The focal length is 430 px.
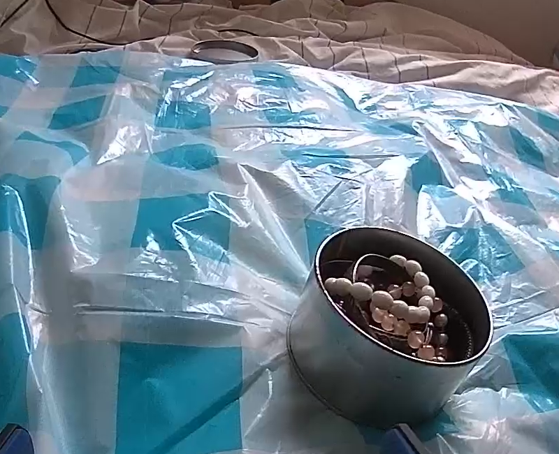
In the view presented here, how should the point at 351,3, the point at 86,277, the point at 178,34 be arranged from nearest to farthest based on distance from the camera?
the point at 86,277, the point at 178,34, the point at 351,3

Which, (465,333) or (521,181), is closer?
(465,333)

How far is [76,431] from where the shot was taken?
153mm

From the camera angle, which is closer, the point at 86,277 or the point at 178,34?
the point at 86,277

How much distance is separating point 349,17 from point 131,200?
73.5 cm

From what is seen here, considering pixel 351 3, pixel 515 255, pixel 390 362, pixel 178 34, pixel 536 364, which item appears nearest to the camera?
pixel 390 362

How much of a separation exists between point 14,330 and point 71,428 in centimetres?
5.4

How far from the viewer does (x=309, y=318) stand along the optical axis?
0.194 m

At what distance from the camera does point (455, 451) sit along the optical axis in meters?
0.169

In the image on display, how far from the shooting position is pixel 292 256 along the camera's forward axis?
10.27 inches

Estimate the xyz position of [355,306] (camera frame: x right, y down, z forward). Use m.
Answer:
(0.034, 0.034, 0.188)

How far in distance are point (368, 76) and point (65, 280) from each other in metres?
0.595

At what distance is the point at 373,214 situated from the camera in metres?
0.321

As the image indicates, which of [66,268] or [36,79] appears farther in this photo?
[36,79]

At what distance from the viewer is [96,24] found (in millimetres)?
618

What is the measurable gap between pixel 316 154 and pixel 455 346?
21.4 centimetres

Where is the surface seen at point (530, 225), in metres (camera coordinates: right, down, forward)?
(0.239, -0.013, 0.359)

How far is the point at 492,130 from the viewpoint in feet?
1.652

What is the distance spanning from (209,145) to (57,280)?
207 mm

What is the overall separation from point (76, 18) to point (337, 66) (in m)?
0.433

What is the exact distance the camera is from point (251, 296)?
220mm

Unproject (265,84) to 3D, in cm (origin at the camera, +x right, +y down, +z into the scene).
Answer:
(-1.2, -17.6, 51.3)

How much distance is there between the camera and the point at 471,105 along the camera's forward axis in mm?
563
